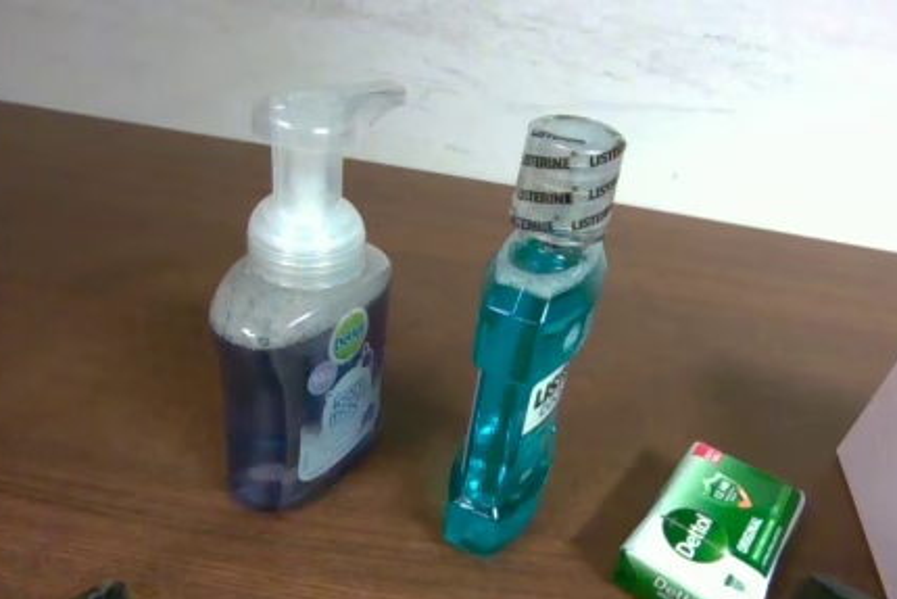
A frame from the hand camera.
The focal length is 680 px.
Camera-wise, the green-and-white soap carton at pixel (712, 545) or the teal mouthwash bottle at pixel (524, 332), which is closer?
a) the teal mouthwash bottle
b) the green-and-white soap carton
a) the teal mouthwash bottle
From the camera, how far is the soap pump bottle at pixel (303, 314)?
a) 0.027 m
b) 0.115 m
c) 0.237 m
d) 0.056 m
c) 0.237 m
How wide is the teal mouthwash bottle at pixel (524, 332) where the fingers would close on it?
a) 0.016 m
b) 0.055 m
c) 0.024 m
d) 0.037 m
d) 0.037 m
